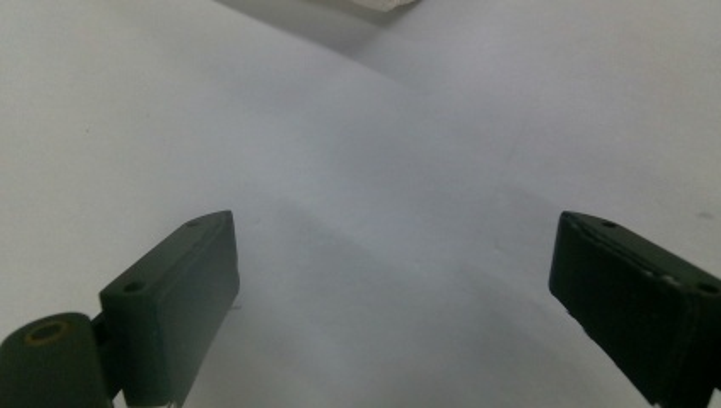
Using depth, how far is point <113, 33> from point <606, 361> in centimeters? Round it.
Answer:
approx. 23 cm
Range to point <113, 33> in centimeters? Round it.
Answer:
approx. 16 cm
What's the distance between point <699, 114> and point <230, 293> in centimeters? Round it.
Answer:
approx. 20 cm
